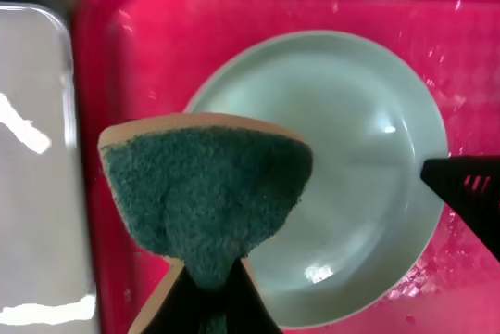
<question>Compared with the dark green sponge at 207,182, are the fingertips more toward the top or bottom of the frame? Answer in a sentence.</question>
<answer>The fingertips are closer to the bottom edge than the dark green sponge at 207,182.</answer>
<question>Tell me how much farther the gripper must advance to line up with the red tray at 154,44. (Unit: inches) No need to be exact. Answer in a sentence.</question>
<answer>The forward distance from the fingertips along the gripper's pointing direction to the red tray at 154,44 is 5 inches.</answer>
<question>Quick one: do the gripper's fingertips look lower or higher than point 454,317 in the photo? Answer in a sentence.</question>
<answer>The gripper's fingertips are higher in the photo.</answer>
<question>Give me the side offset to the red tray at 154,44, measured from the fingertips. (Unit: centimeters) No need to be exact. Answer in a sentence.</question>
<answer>The left/right displacement of the red tray at 154,44 relative to the tool tip is 4 centimeters left.</answer>
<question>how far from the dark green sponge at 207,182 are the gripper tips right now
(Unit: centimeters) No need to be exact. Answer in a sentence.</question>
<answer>Right now, the dark green sponge at 207,182 is 3 centimeters from the gripper tips.</answer>
